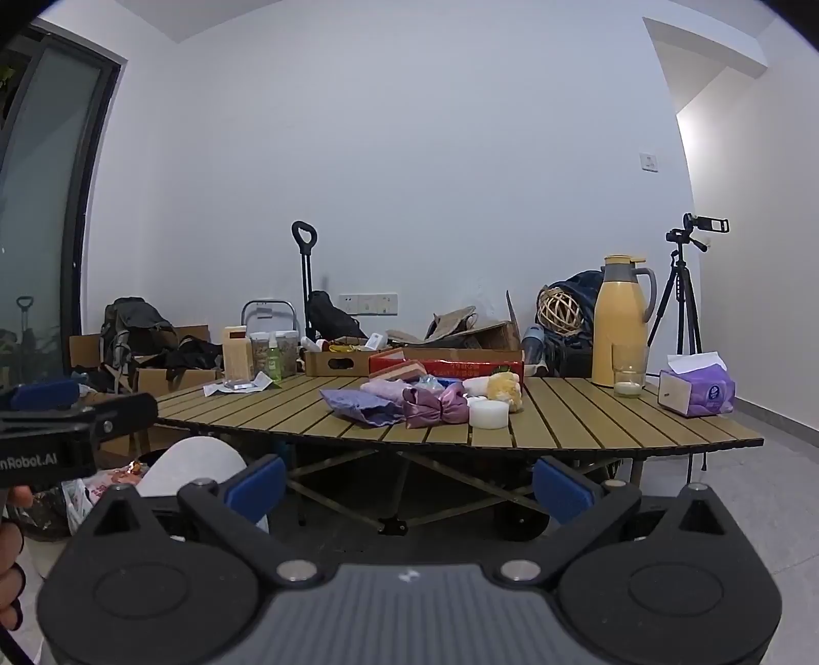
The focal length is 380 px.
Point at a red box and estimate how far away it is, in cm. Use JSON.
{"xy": [450, 363], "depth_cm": 75.9}
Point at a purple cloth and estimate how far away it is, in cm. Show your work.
Location: (425, 409)
Opposite edges: (403, 410), (466, 401)
Size in the image = sqrt((466 - 403)^2 + (410 - 401)^2) = 64 px
True size: about 9.8 cm
Distance from the camera = focal length * true size / size in the image = 380 * 9.8 / 64 = 58.2 cm
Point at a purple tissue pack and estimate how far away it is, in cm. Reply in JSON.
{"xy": [706, 391], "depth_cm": 50.8}
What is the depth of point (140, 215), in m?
1.660
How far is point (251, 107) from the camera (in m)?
1.507
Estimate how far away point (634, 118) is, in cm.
124.6
